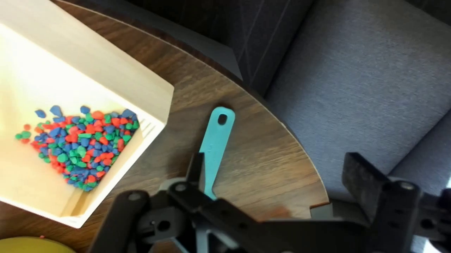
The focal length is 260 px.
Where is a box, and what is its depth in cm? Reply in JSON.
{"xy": [60, 60], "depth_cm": 14.5}
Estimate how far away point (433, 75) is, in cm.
95.8
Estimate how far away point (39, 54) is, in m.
0.143
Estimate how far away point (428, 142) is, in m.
1.096
